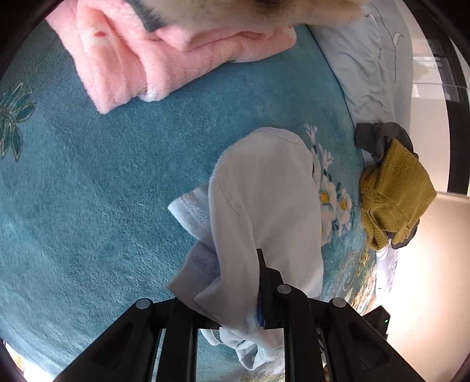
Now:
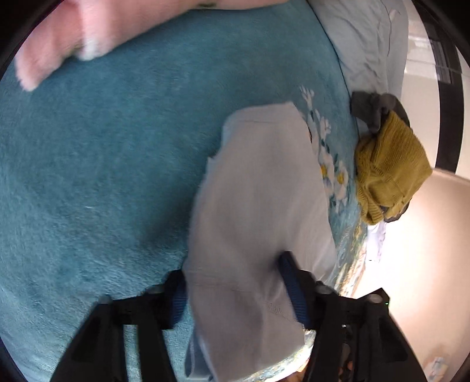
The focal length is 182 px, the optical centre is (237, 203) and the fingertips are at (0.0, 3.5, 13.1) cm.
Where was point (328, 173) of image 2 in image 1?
[330, 199]
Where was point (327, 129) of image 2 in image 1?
[330, 160]
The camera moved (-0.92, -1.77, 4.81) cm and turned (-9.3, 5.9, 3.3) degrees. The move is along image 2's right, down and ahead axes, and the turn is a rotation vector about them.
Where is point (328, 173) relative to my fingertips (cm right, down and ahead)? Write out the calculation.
Match in image 1: (330, 199)
Lens distortion: large, but it mostly cancels out here
Without the rotation = (330, 199) rotated by (9.3, -5.9, -3.3) degrees = (308, 165)
Parallax in x = 308 - 328 = -20 px
Pixels from centre = 308 - 237 = 71 px
Depth = (focal length × move right - pixels from centre × move ahead) / parallax = (182 × (-0.92) - 71 × 4.81) / (-20) = (-167.44 - 341.51) / (-20) = -508.95 / (-20) = 25.4 cm
Right of the camera ≈ 14.2 cm
Down from the camera ≈ -4.7 cm
Offset = (right, down, depth) - fingertips = (14.2, -4.7, 25.4) - (0.0, 3.5, 13.1) = (14.2, -8.2, 12.3) cm
If I closed now, would that point be between the fingertips? no
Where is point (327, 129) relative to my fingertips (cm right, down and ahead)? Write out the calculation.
Match in image 1: (330, 160)
Lens distortion: too large to triangulate
Depth ≈ 24.0 cm
Right of the camera ≈ 14.0 cm
Down from the camera ≈ -11.6 cm
Offset = (right, down, depth) - fingertips = (14.0, -11.6, 24.0) - (0.0, 3.5, 13.1) = (14.0, -15.1, 10.9) cm
If I closed now, would that point be between the fingertips? no
